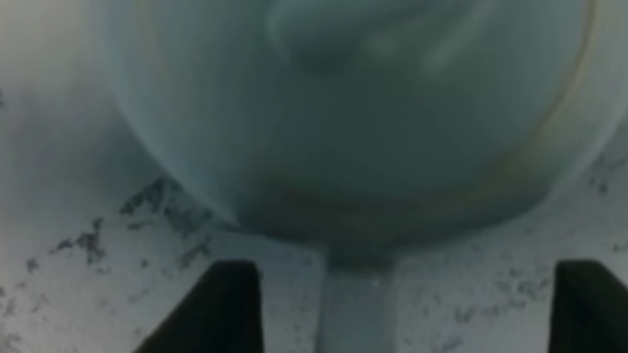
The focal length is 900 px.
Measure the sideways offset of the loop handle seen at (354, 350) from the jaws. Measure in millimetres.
Left: 10 millimetres

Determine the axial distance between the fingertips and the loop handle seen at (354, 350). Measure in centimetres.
3.9 centimetres

